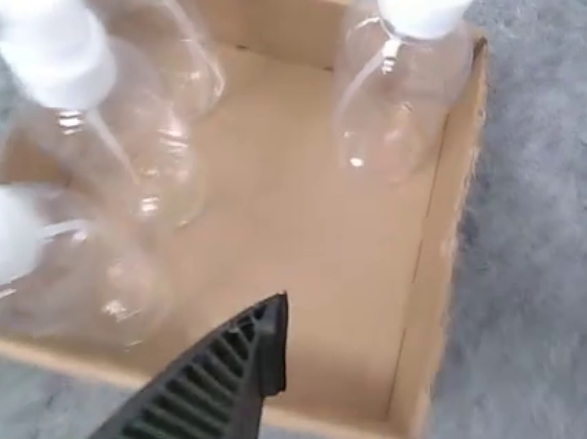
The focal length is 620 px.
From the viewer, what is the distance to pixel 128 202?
26.9cm

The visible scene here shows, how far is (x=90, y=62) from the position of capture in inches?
6.22

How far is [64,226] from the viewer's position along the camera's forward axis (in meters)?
0.17

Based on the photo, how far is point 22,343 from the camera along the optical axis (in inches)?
8.06

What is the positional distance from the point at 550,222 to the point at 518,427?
88 millimetres

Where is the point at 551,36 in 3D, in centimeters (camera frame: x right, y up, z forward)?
(12.6, 8.9, 29.3)

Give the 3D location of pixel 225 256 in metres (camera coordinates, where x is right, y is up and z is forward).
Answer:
(-0.028, -0.016, 0.264)

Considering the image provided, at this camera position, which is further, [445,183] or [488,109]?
[488,109]

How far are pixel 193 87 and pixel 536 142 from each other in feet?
0.51

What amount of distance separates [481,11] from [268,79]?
0.11m

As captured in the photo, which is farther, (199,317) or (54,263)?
(199,317)

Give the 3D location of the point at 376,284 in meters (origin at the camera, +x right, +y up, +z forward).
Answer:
(0.035, -0.027, 0.259)

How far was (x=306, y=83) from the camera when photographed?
28.4 centimetres

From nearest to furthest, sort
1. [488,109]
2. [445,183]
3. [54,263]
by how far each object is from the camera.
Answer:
[54,263], [445,183], [488,109]

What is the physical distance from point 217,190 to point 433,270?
0.331 ft

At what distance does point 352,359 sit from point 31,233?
0.461ft

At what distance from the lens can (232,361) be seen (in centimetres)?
11.3

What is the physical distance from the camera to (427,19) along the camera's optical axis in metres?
0.17

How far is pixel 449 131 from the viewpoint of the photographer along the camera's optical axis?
26.4 centimetres

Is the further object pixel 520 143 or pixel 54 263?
pixel 520 143

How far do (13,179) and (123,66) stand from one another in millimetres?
79

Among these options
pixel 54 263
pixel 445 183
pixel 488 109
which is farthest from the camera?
pixel 488 109

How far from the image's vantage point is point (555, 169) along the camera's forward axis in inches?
10.66
